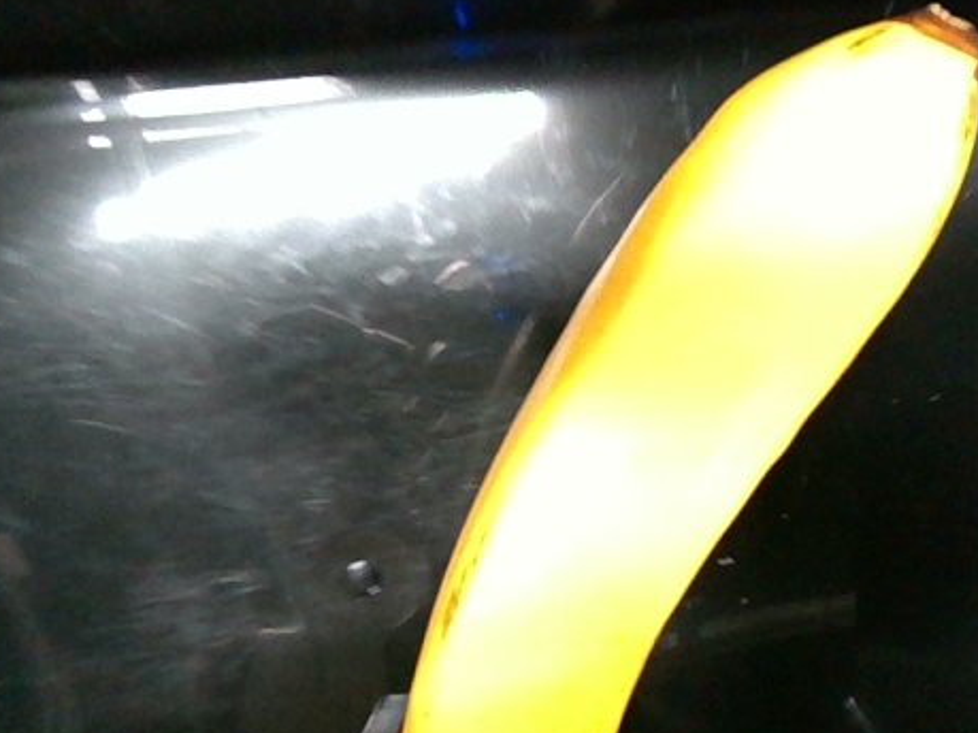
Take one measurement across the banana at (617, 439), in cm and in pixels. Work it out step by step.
Physical size ≈ 3.3 cm
Edge pixels: (529, 393), (742, 504)
Size in the image = √((742 − 529)² + (504 − 393)²) = 240 px
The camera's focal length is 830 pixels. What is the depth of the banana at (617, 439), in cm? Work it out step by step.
Distance = focal length × physical size / size in the image = 830 × 3.3 / 240 = 11.4 cm
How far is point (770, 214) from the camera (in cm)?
10.6
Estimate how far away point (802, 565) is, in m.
0.197
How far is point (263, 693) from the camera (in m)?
0.196
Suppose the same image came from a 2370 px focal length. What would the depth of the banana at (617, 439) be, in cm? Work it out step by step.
Distance = focal length × physical size / size in the image = 2370 × 3.3 / 240 = 32.6 cm
